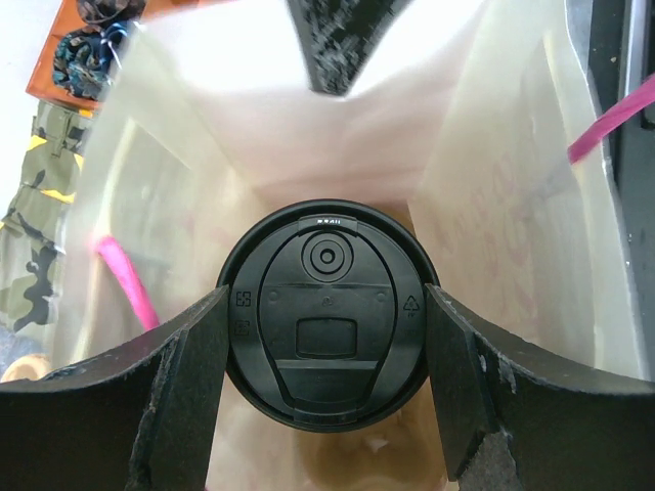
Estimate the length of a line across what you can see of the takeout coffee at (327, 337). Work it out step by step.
Physical size ~ 8.1 cm
Edges: (327, 202), (327, 431)
Apparent size = 431 - 202 = 229 px
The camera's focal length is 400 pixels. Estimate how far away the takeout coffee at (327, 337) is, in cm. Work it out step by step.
Distance from the camera = focal length * physical size / apparent size = 400 * 8.1 / 229 = 14.1 cm
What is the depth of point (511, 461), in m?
0.08
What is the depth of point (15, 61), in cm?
56.9
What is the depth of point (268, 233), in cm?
14.8
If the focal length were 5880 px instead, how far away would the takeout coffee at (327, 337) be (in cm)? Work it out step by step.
Distance from the camera = focal length * physical size / apparent size = 5880 * 8.1 / 229 = 208.0 cm
